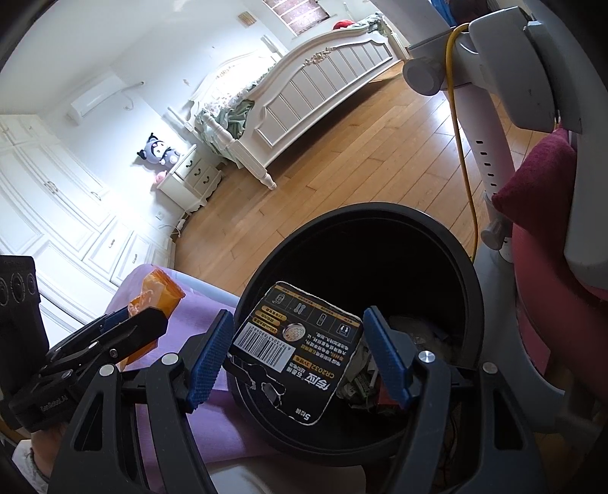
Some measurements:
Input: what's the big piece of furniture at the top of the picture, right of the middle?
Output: it's a white bed with a panelled footboard.
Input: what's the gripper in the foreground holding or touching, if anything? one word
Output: package
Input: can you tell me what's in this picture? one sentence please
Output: a gripper is over a black bin with some rubbish in it, in a bedroom with a wooden floor, a white bed and white cupboards.
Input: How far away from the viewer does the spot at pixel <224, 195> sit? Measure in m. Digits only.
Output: 2.26
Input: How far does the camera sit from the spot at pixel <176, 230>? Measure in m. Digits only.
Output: 2.58
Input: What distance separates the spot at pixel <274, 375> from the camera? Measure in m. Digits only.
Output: 0.10
